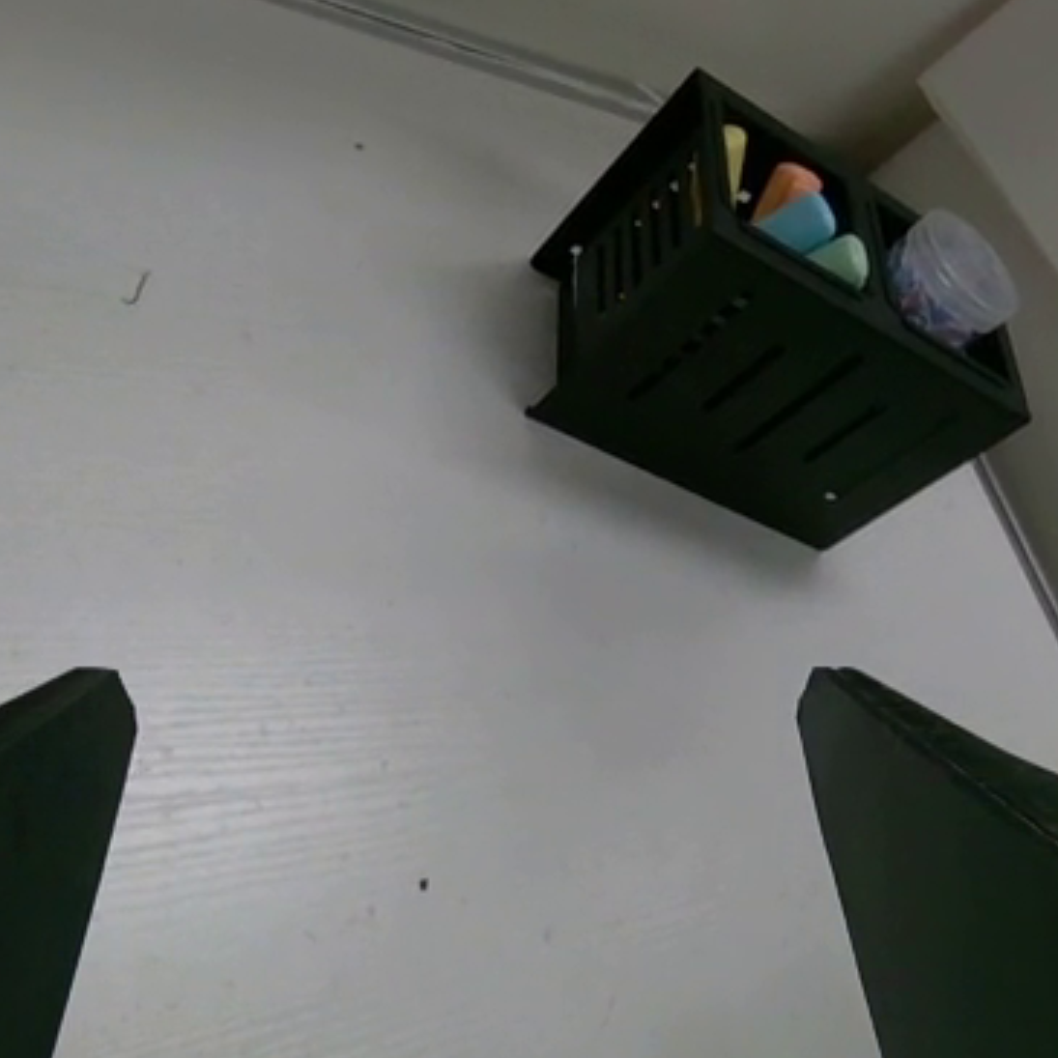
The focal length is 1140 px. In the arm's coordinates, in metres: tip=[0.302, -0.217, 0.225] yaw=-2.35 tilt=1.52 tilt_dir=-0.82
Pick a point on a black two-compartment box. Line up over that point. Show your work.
Black two-compartment box: pixel (766, 384)
Going straight down, the gripper lands at: (49, 1031)
Error right in the picture: about 0.222 m
Error up in the picture: about 0.276 m
Picture right, in the arm's axes = (cos(yaw), sin(yaw)) = (cos(-2.35), sin(-2.35)) = (-0.703, -0.711)
Picture up, in the arm's axes = (-sin(yaw), cos(yaw)) = (0.711, -0.703)
Move = error right * picture right + error up * picture up = 0.222 * (-0.703, -0.711) + 0.276 * (0.711, -0.703) = (0.040, -0.352) m
New position = tip + move = (0.302, -0.217) + (0.040, -0.352) = (0.342, -0.569) m
Distance to move = sqrt(0.040^2 + (-0.352)^2) = 0.354 m
Lined up already (within 0.02 m)? 0.354 >= 0.02, so no
